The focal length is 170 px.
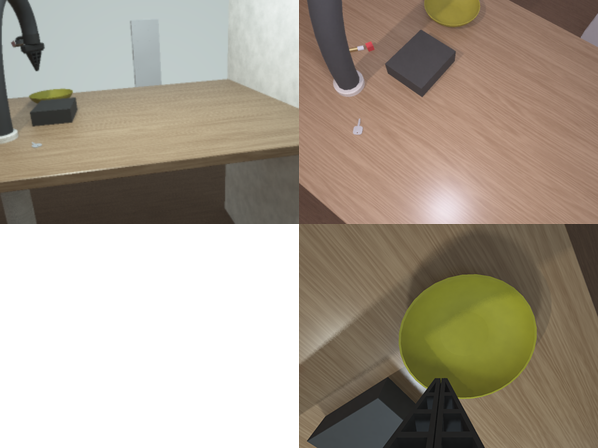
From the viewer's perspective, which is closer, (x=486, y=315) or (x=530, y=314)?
(x=530, y=314)

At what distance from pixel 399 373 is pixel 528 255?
0.929ft

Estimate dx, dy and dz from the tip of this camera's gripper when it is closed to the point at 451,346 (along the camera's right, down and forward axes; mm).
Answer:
(11, -18, 160)

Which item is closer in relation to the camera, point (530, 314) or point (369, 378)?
point (530, 314)

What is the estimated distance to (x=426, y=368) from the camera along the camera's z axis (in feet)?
0.95

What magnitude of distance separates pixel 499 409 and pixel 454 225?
345 millimetres

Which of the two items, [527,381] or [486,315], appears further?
[527,381]

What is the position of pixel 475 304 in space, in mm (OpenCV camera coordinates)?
(42, -48, 267)

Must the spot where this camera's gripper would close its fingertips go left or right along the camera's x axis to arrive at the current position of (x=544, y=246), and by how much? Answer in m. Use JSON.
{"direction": "right", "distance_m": 0.139}

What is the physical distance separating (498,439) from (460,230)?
42.8 centimetres

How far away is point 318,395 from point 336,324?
6.36 inches

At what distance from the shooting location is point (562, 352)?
311 millimetres

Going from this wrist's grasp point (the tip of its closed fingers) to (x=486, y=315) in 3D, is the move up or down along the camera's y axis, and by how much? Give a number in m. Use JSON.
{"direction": "up", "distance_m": 0.070}

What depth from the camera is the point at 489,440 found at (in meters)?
0.40

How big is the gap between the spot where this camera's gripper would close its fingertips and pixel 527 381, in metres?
0.26

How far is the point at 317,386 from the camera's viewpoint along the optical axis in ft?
1.07

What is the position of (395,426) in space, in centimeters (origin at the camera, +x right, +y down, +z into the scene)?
(-9.1, 15.6, 29.9)

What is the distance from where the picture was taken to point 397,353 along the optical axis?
0.994 feet

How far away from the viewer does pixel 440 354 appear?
11.82 inches

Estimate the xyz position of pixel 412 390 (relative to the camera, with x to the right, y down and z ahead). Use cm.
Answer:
(-7.0, 10.5, 33.6)

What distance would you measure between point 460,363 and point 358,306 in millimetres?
191

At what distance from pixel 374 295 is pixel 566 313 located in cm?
30.6

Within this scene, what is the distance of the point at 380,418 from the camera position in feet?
0.95

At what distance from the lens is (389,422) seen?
295 mm

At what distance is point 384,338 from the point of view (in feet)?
0.95
